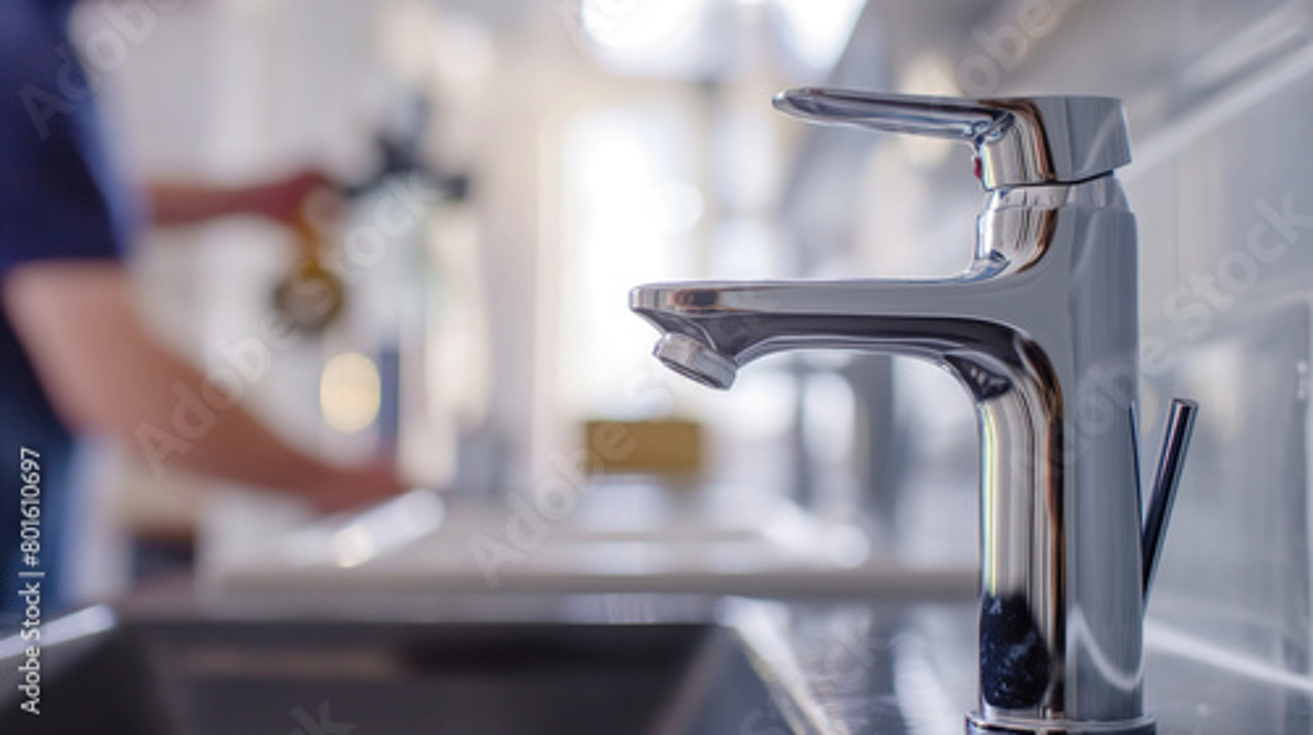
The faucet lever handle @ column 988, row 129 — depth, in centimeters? 56.0 centimetres
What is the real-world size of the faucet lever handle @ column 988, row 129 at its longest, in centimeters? 11.0 centimetres
